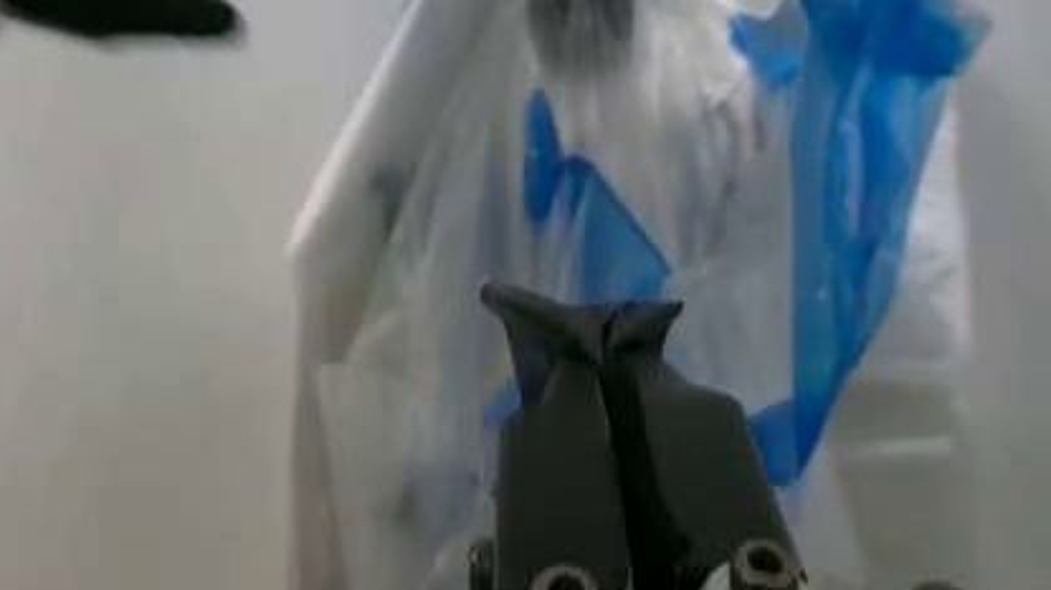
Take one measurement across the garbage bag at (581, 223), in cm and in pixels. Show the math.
Actual size ≈ 26.9 cm
Opposite edges: (301, 213), (961, 238)
Size in the image = √((961 - 301)² + (238 - 213)²) = 660 px
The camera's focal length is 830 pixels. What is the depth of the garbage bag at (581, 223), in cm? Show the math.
Distance from the camera = focal length · actual size / size in the image = 830 · 26.9 / 660 = 33.8 cm
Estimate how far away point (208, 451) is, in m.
0.52
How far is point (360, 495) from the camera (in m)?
0.41
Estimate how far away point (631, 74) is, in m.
0.38
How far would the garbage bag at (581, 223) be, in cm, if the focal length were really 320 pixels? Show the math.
Distance from the camera = focal length · actual size / size in the image = 320 · 26.9 / 660 = 13.0 cm
